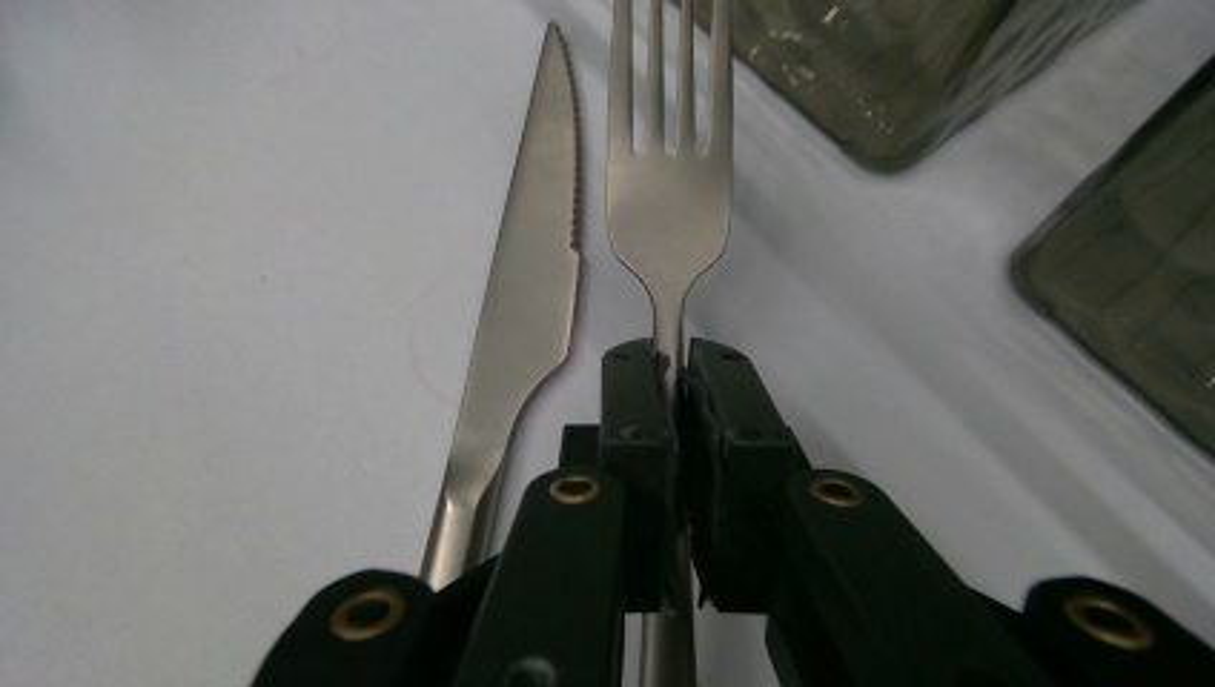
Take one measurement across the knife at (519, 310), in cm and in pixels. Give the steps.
Real size ≈ 2.1 cm
Opposite edges: (482, 302), (571, 323)
Size in pixels = √((571 - 482)² + (323 - 302)²) = 91 px
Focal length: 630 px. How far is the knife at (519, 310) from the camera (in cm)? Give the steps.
Depth = focal length · real size / size in pixels = 630 · 2.1 / 91 = 14.5 cm
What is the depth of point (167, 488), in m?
0.13
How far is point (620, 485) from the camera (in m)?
0.07
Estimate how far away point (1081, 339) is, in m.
0.13
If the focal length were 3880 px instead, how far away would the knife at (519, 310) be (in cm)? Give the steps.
Depth = focal length · real size / size in pixels = 3880 · 2.1 / 91 = 89.5 cm
